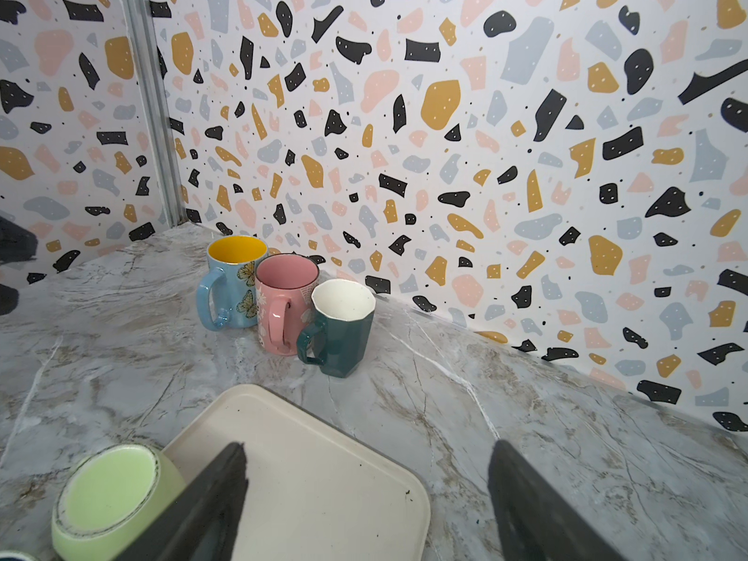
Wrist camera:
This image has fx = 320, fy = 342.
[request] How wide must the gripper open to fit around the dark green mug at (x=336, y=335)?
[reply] approx. 7.2 cm
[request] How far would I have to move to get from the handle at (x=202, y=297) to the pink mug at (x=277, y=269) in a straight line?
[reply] approx. 10.3 cm
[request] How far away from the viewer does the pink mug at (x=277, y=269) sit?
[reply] approx. 46.1 cm
